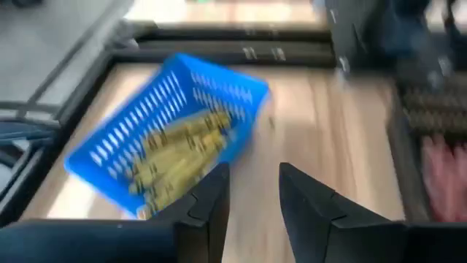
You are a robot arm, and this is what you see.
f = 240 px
<question>Relative to my fingertips, how far to the side is the blue basket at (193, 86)? A rough figure will do.</question>
<answer>left: 6 cm</answer>
<question>Along the gripper's pointing direction, would the blue basket lie beyond a 10 cm advance?</question>
<answer>yes</answer>
<question>Based on the hand-eye camera, up or down to aim at the blue basket?</question>
<answer>up</answer>
